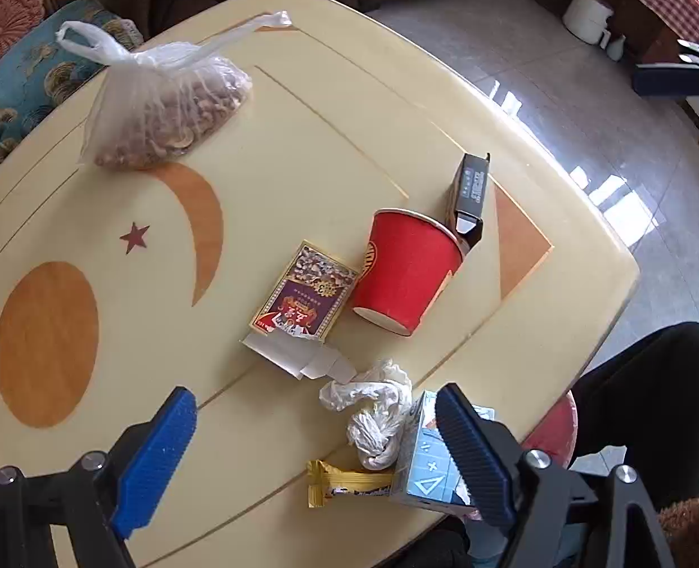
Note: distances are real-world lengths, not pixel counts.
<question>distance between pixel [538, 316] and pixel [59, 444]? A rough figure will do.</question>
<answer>roughly 52 cm</answer>
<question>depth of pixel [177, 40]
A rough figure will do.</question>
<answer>The depth is 41 cm.</answer>
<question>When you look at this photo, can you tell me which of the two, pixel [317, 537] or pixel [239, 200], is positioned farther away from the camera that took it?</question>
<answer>Pixel [239, 200] is further away.</answer>
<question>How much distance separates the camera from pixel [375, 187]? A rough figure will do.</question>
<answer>Looks like 34 cm.</answer>
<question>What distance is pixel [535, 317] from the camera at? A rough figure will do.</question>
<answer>Its depth is about 31 cm.</answer>
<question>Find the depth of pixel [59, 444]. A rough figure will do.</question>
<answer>24 cm, roughly.</answer>
